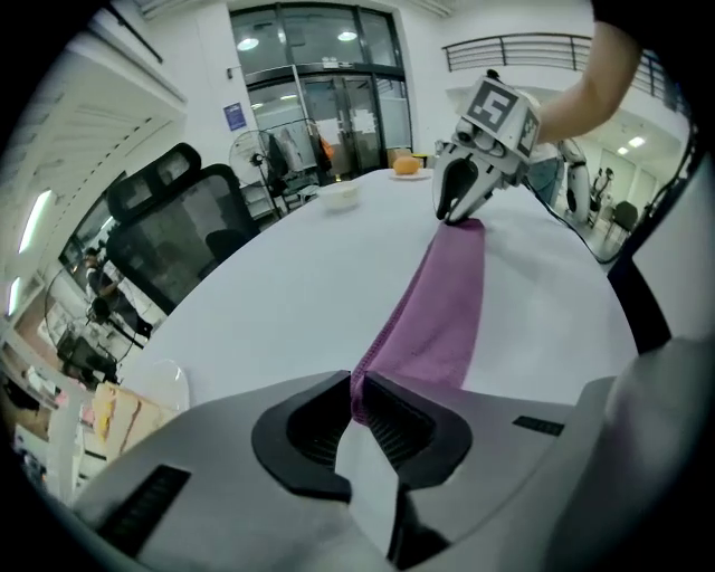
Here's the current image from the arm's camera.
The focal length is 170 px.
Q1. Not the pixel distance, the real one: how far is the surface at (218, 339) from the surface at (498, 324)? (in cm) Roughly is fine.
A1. That's roughly 29 cm.

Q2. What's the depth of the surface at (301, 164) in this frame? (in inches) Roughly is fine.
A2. The camera is 105 in from the surface at (301, 164).

